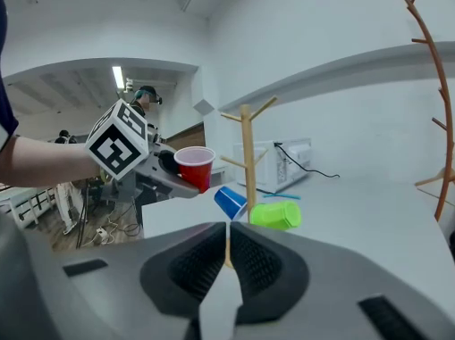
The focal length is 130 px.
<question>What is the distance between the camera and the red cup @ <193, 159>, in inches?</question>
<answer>10.3 in</answer>
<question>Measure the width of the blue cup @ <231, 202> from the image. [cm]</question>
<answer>5.5 cm</answer>
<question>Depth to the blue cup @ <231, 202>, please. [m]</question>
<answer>0.299 m</answer>
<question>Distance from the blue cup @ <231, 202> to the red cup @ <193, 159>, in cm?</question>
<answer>13.3 cm</answer>
